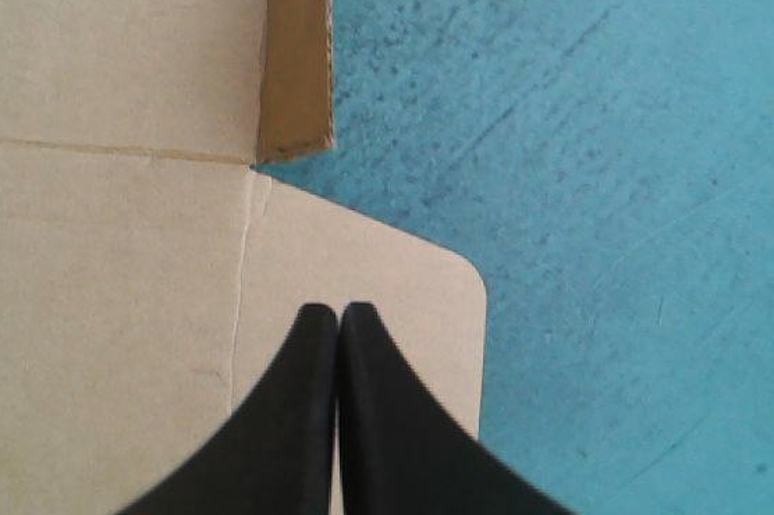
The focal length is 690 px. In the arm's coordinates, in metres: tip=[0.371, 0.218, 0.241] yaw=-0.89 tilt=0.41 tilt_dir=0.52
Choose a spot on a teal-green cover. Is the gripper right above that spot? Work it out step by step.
Teal-green cover: at (551, 149)
Spot straight below the gripper: (302, 268)
Offset right in the image ≈ 0.099 m
Offset up in the image ≈ 0.051 m
Image right, in the arm's axes = (cos(yaw), sin(yaw)) = (cos(-0.89), sin(-0.89)) = (0.629, -0.777)
Image up, in the arm's axes = (-sin(yaw), cos(yaw)) = (0.777, 0.629)
Move = offset right × image right + offset up × image up = 0.099 × (0.629, -0.777) + 0.051 × (0.777, 0.629) = (0.102, -0.045) m
Goal = tip + move = (0.371, 0.218) + (0.102, -0.045) = (0.473, 0.173) m
Distance to move = √(0.102² + (-0.045)²) = 0.111 m
Lined up (within 0.02 m)? 0.111 ≥ 0.02, so no
